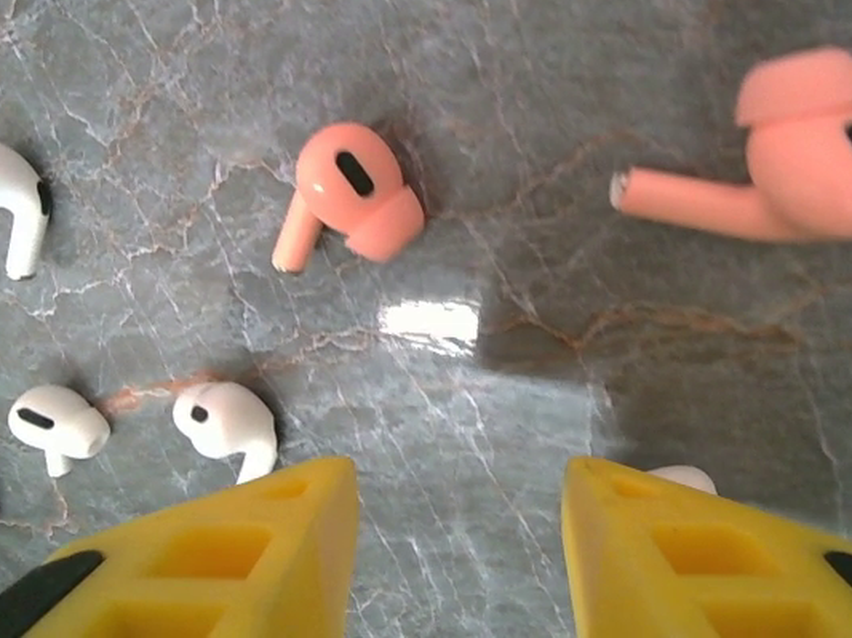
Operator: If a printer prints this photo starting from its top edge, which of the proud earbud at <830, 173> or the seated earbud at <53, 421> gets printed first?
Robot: the proud earbud
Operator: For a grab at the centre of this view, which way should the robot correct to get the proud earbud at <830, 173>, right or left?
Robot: right
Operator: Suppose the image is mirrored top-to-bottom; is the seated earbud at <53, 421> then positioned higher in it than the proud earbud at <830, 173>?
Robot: yes
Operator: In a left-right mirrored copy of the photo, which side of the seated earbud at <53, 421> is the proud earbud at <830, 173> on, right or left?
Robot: left
